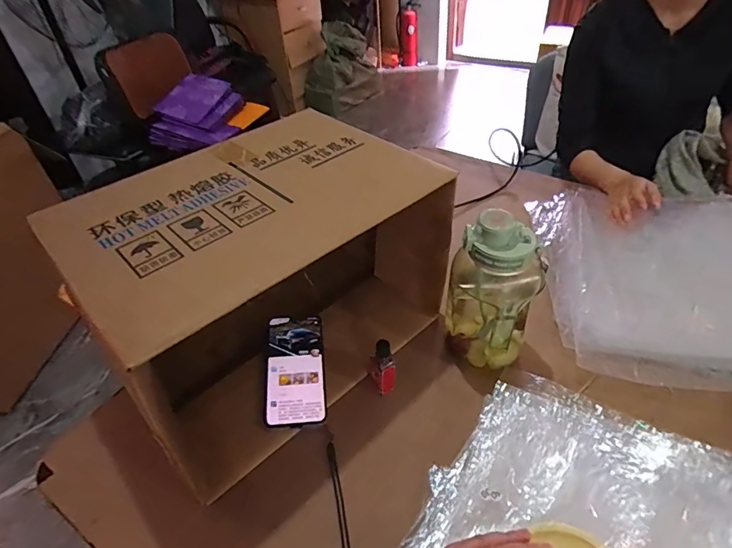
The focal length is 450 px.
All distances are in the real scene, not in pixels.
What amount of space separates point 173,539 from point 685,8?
1.222 m

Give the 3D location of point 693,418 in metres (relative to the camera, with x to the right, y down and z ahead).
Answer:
(0.395, 0.174, 0.540)

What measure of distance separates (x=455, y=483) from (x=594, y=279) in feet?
1.284

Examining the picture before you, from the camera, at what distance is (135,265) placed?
40.8 cm

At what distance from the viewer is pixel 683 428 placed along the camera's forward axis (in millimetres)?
536

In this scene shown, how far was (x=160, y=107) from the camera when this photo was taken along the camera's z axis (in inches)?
66.18

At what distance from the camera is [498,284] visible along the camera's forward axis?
1.754 feet

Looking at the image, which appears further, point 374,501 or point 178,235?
point 374,501

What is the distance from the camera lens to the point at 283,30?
2463 millimetres

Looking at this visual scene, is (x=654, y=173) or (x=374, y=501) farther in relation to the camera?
(x=654, y=173)

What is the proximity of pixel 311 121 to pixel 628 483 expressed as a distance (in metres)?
0.576

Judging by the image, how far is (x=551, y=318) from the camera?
64.6cm

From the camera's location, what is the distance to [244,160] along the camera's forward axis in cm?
54.9

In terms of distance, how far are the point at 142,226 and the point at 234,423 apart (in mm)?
250

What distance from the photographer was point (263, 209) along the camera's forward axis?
1.539 feet

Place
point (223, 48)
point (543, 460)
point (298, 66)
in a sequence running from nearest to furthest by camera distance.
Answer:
point (543, 460), point (223, 48), point (298, 66)

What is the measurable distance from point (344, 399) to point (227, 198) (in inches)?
11.27

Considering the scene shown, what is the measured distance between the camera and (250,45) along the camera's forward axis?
2423 mm

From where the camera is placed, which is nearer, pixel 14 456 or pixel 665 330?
pixel 665 330

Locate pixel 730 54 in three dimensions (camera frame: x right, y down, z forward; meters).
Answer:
(0.759, -0.456, 0.930)

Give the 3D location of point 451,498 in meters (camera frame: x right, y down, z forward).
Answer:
(0.090, 0.237, 0.471)

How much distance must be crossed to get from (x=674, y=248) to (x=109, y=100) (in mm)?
1786

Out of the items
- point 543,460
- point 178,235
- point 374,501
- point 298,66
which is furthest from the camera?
point 298,66
